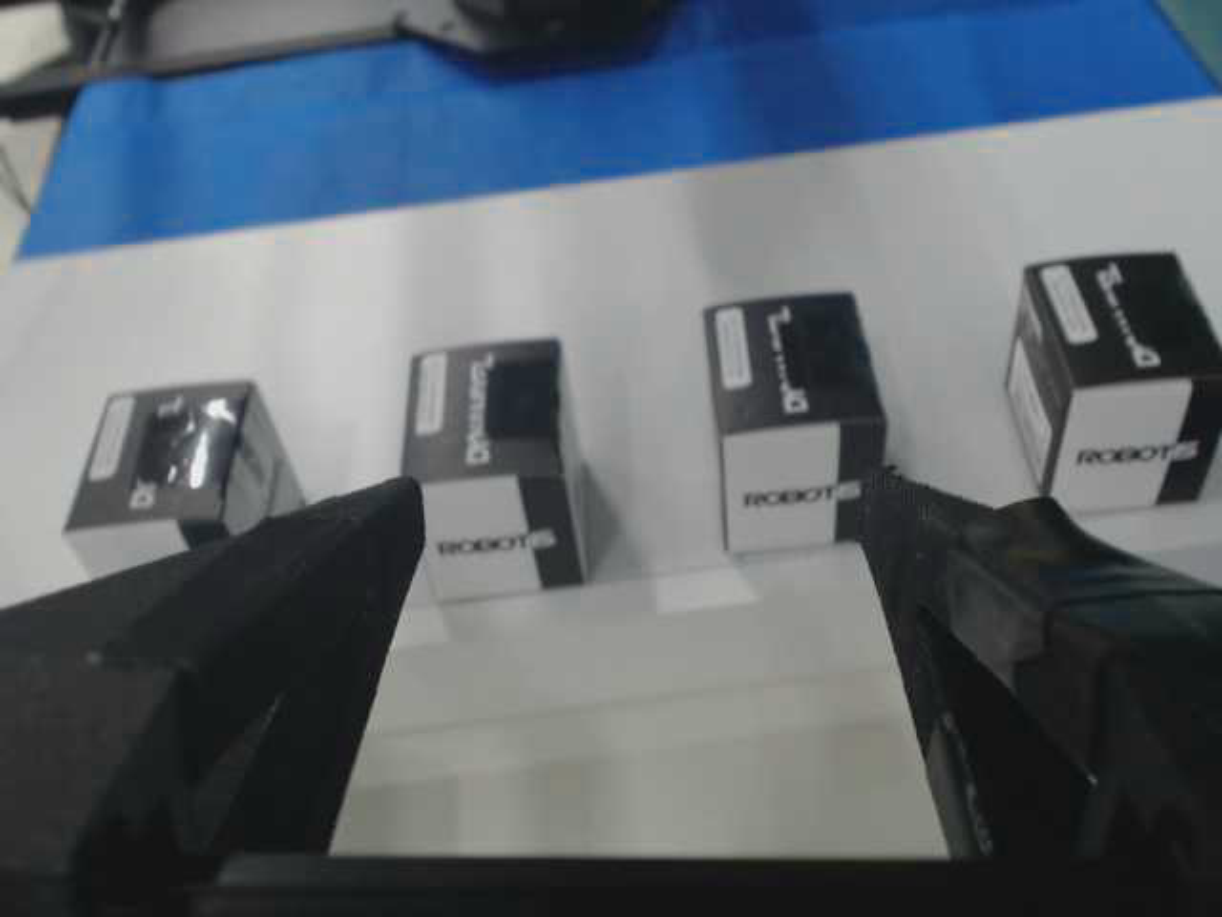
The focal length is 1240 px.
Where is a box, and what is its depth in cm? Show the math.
Location: (795, 392)
Edge pixels: (788, 299), (811, 544)
Span in pixels = √((811 - 788)² + (544 - 299)²) = 246 px
Actual span ≈ 7.6 cm
Distance from the camera = focal length · actual span / span in pixels = 1240 · 7.6 / 246 = 38.3 cm
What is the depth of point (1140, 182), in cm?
49.2
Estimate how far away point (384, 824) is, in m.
0.424
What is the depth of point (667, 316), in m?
0.473
